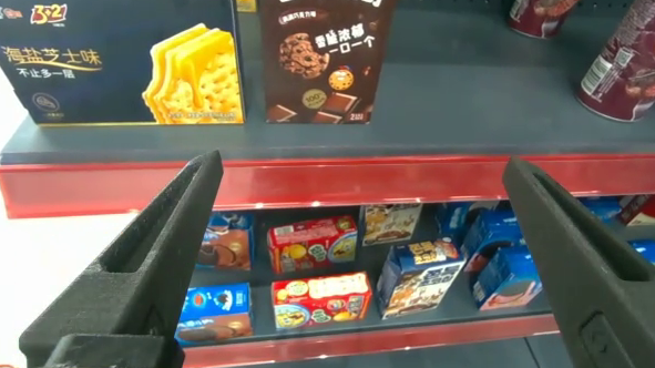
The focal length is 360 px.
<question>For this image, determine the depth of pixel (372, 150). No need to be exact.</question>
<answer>30cm</answer>
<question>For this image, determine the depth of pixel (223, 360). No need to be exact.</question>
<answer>59cm</answer>
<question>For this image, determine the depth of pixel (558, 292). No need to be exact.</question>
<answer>10cm</answer>
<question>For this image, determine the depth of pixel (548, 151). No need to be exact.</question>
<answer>32cm</answer>
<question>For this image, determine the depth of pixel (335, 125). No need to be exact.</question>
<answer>31cm</answer>
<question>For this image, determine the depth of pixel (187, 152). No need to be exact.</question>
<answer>28cm</answer>
